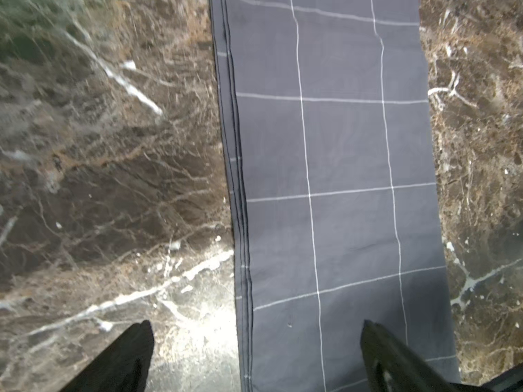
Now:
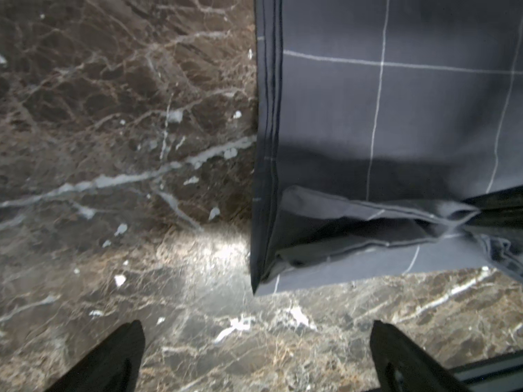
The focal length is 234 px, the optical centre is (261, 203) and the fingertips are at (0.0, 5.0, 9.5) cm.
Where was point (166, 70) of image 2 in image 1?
[169, 217]
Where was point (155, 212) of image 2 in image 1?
[159, 318]
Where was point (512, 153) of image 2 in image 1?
[407, 236]
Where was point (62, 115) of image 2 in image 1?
[95, 255]
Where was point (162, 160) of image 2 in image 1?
[165, 277]
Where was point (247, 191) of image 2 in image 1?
[228, 290]
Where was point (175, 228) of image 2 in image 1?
[175, 328]
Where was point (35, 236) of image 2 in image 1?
[63, 352]
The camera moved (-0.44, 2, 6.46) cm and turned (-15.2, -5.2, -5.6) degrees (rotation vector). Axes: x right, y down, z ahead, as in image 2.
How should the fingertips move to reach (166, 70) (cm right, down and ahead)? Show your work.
Match in image 1: (169, 217)
Lens distortion: small, but non-square pixels can throw off triangulation
Depth by eye ≈ 12.3 cm
Right of the camera ≈ -5.0 cm
Down from the camera ≈ -6.6 cm
Offset = (right, down, depth) - fingertips = (-5.0, -6.6, 12.3) - (0.0, 5.0, 9.5) = (-5.0, -11.6, 2.8) cm
If I closed now, would that point be between the fingertips? no
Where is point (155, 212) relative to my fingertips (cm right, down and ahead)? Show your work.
Match in image 1: (159, 318)
Lens distortion: small
Without the rotation = (159, 318) rotated by (15.2, 5.2, 5.6) degrees = (184, 238)
Disparity in x = 184 - 155 = 29 px
Pixels from centre = 184 - 261 = -77 px
Depth = (focal length * move right - pixels from centre * move ahead) / disparity = (234 * (-0.44) - (-77) * 6.46) / 29 = (-102.96 - (-497.42)) / 29 = 394.46 / 29 = 13.6 cm
Right of the camera = (x - centre x) * depth / focal length = (155 - 261) * 13.6 / 234 = -6.2 cm
Down from the camera = (y - centre y) * depth / focal length = (212 - 203) * 13.6 / 234 = 0.5 cm
Offset = (right, down, depth) - fingertips = (-6.2, 0.5, 13.6) - (0.0, 5.0, 9.5) = (-6.2, -4.5, 4.1) cm
If I closed now, would that point be between the fingertips? no
